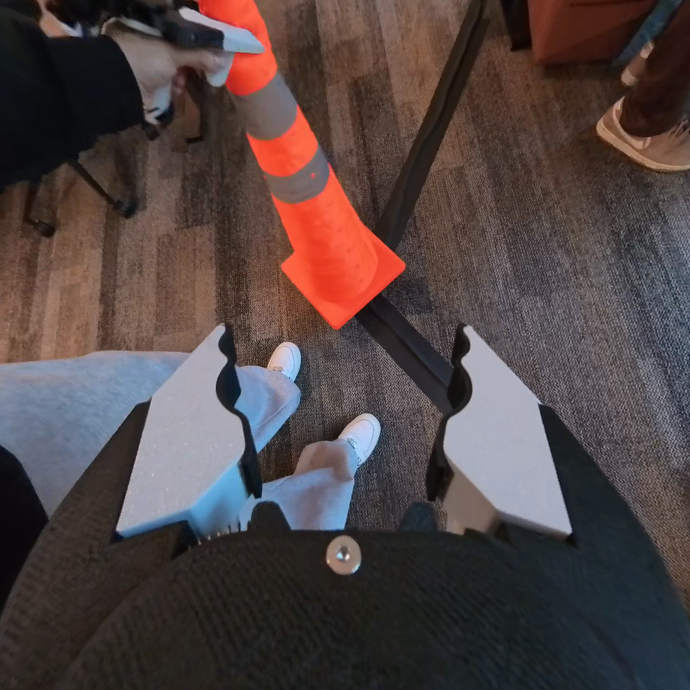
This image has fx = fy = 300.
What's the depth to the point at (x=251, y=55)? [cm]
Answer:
Approximately 37.8 centimetres
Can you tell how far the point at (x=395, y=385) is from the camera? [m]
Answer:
Approximately 0.923 metres
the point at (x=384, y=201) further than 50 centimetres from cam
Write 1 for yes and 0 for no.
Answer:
1
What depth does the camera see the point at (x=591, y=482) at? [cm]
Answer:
Approximately 6.5 centimetres
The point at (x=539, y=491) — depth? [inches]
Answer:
Approximately 2.5 inches
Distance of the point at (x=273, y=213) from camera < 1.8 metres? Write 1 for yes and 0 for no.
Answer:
1
